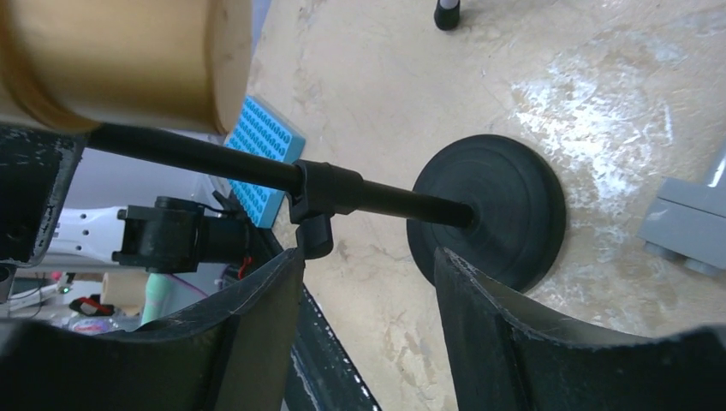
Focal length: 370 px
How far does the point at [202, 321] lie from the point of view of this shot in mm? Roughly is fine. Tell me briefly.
Roughly 76 mm from the viewpoint.
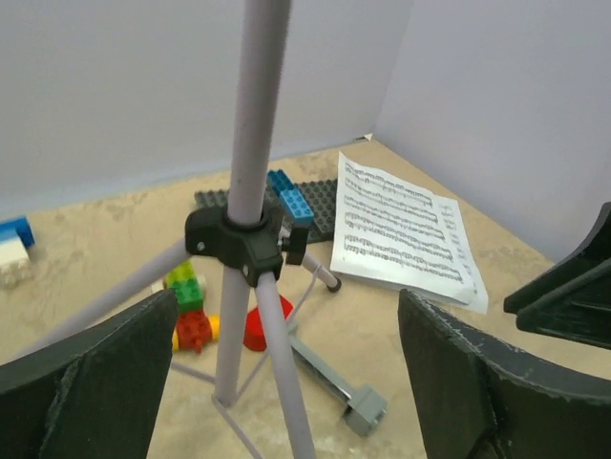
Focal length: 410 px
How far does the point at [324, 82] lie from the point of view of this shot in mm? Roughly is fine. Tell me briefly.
Roughly 788 mm from the viewpoint.
